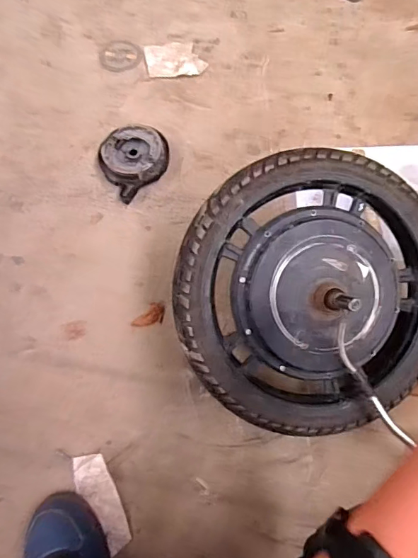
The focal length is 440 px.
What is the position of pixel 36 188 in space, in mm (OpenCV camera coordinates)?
(-320, -169, 819)

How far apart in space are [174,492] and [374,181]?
0.51 metres

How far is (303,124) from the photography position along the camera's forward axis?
0.85m

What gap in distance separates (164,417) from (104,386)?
4.11 inches

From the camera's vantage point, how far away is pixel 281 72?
0.90 meters

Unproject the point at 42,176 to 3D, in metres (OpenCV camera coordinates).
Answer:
(-0.308, -0.190, 0.818)

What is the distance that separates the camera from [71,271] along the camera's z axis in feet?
2.43

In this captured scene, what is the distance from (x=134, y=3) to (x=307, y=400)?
3.122ft

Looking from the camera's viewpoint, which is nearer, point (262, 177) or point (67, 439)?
point (262, 177)

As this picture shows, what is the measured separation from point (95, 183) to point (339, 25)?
649 millimetres

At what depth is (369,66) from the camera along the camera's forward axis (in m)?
0.90

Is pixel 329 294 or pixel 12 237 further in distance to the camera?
pixel 12 237

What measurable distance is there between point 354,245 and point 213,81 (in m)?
0.53

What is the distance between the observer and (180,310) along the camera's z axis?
21.85 inches

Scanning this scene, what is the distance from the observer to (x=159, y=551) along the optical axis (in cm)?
60.3

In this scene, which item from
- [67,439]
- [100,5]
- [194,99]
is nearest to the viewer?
[67,439]

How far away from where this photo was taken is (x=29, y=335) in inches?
28.23

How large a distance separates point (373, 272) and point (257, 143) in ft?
1.28

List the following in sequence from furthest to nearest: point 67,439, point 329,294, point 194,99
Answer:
point 194,99
point 67,439
point 329,294

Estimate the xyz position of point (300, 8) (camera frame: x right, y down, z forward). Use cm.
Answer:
(20.6, -60.7, 96.3)

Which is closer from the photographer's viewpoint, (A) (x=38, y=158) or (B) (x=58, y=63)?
(A) (x=38, y=158)

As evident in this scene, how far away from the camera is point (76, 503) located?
1.968 feet

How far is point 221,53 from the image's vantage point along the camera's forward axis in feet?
3.03
